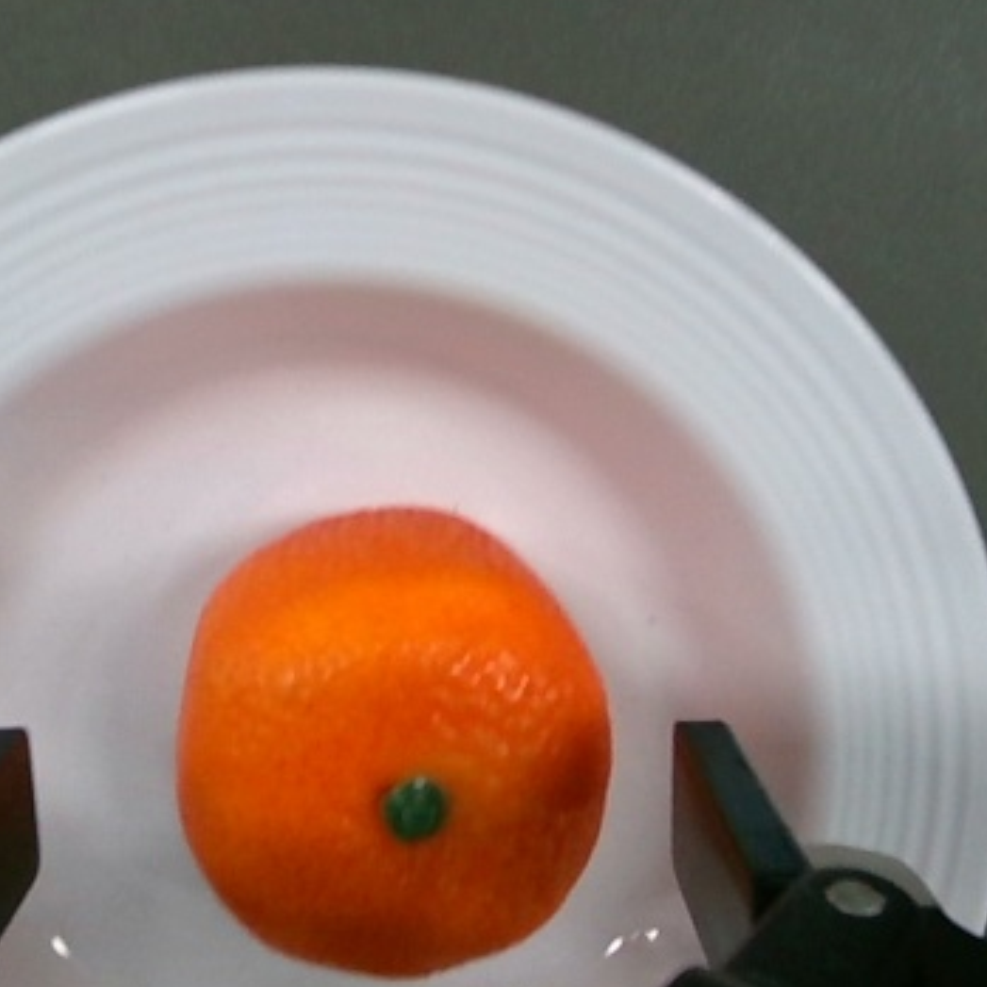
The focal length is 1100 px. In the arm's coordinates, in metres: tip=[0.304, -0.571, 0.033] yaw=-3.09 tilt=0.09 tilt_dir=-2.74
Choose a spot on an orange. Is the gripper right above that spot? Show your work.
Orange: pixel (397, 739)
Where the gripper would land: (358, 796)
Offset right in the picture ≈ 0.005 m
Offset up in the picture ≈ 0.018 m
Picture right, in the arm's axes = (cos(yaw), sin(yaw)) = (cos(-3.09), sin(-3.09)) = (-0.999, -0.052)
Picture up, in the arm's axes = (-sin(yaw), cos(yaw)) = (0.052, -0.999)
Move = offset right × picture right + offset up × picture up = 0.005 × (-0.999, -0.052) + 0.018 × (0.052, -0.999) = (-0.004, -0.018) m
Target = tip + move = (0.304, -0.571) + (-0.004, -0.018) = (0.300, -0.589) m
Distance to move = √((-0.004)² + (-0.018)²) = 0.018 m
Lined up (within 0.02 m)? 0.018 < 0.02, so yes
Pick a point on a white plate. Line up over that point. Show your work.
White plate: pixel (202, 315)
Where the gripper would land: (358, 796)
Offset right in the picture ≈ -0.022 m
Offset up in the picture ≈ 0.073 m
Picture right, in the arm's axes = (cos(yaw), sin(yaw)) = (cos(-3.09), sin(-3.09)) = (-0.999, -0.052)
Picture up, in the arm's axes = (-sin(yaw), cos(yaw)) = (0.052, -0.999)
Move = offset right × picture right + offset up × picture up = -0.022 × (-0.999, -0.052) + 0.073 × (0.052, -0.999) = (0.026, -0.072) m
Target = tip + move = (0.304, -0.571) + (0.026, -0.072) = (0.330, -0.643) m
Distance to move = √(0.026² + (-0.072)²) = 0.077 m
Lined up already (within 0.02 m)? 0.077 ≥ 0.02, so no
